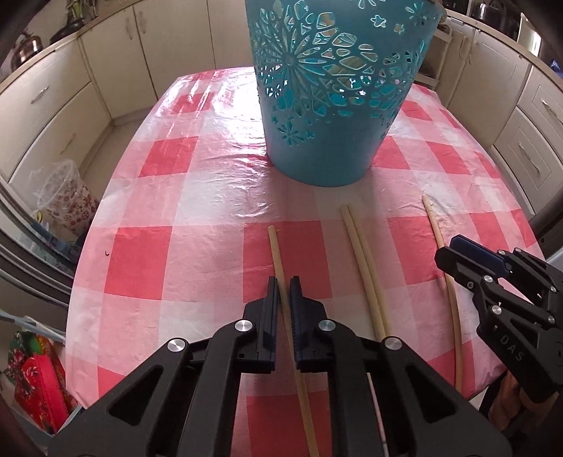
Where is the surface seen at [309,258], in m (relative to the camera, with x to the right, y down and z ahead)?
(0.019, 0.019, 0.139)

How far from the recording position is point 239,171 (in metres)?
0.177

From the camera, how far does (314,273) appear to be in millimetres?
133

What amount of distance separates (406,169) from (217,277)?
0.197 metres

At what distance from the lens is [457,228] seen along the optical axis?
0.150 meters

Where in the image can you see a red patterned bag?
(35, 383)

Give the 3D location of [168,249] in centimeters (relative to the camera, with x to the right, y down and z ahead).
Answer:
(-7.9, 1.5, 13.8)

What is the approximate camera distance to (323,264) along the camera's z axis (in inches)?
5.37

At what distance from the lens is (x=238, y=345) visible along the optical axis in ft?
0.226

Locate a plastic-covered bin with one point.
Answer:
(67,197)

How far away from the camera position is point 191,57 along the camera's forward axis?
2.486 feet

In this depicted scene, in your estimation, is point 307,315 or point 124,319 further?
point 124,319

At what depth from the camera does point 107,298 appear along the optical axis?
11.4 cm

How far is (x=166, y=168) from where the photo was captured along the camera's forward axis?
0.179 meters

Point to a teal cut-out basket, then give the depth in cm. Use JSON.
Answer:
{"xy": [334, 116], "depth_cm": 11.0}

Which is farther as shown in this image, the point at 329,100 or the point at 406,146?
the point at 406,146

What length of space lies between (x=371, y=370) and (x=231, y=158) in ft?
0.610

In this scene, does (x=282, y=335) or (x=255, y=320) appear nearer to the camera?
(x=255, y=320)

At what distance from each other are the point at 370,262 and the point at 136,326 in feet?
0.533

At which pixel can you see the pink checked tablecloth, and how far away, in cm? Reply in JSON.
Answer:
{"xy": [148, 225], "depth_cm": 14.7}

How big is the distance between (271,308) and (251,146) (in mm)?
154
